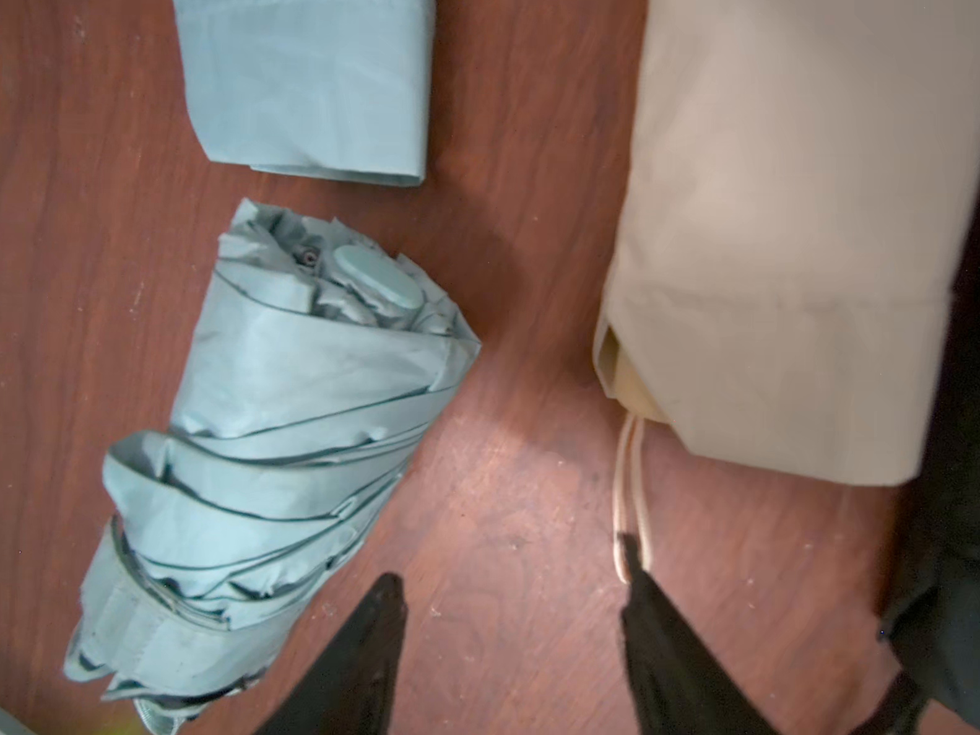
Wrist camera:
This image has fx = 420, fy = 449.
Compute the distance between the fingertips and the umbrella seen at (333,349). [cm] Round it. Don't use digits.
seven centimetres
